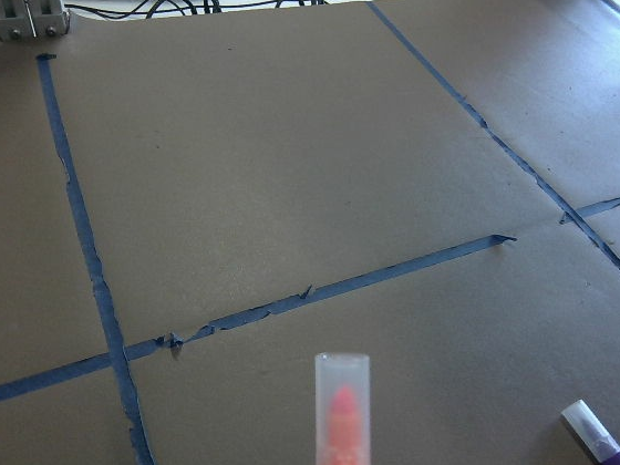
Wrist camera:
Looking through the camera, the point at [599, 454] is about 31.1 centimeters away.
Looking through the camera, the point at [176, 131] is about 46.5 centimeters away.
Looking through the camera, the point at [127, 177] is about 41.9 centimeters away.
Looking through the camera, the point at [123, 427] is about 28.9 centimeters away.
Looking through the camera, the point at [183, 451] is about 28.5 centimeters away.
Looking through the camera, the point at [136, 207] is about 39.9 centimeters away.
